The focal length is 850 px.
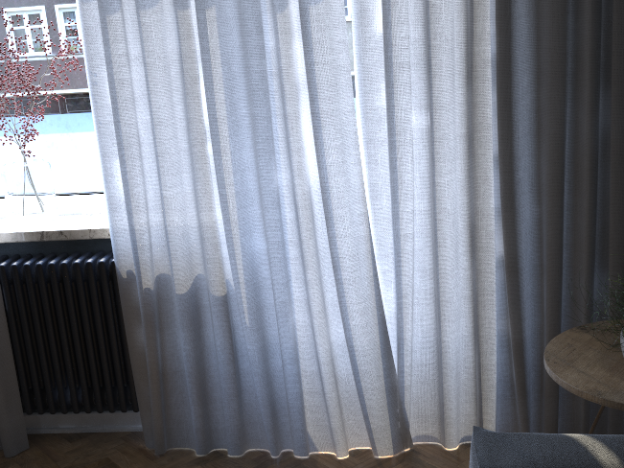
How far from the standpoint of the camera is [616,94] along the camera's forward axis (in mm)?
2647

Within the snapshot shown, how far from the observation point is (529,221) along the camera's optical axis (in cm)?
282

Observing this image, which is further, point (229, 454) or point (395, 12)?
point (229, 454)

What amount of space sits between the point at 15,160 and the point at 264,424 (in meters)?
1.41

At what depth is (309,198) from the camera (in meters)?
2.81

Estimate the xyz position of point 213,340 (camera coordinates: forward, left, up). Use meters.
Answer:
(3.05, 0.35, -0.38)

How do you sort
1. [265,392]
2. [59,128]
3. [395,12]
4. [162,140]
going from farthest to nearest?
[59,128] > [265,392] > [162,140] > [395,12]

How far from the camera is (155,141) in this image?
2839mm

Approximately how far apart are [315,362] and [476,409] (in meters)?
0.61

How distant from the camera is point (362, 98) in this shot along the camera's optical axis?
9.08 feet

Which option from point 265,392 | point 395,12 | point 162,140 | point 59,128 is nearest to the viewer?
point 395,12

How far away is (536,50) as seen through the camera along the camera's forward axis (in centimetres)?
268

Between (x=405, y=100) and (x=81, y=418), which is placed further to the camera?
(x=81, y=418)

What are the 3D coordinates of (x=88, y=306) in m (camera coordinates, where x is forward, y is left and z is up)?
(3.13, 0.82, -0.27)

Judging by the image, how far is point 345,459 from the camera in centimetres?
302

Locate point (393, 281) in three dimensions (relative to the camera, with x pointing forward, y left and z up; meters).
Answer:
(2.93, -0.28, -0.16)

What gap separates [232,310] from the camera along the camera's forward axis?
301cm

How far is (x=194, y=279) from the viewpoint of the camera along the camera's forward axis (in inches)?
118

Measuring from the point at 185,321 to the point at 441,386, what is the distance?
0.93 m

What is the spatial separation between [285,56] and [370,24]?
29cm

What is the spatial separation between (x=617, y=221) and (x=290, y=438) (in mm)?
1382

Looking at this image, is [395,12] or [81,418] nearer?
[395,12]

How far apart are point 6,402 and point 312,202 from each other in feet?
4.56
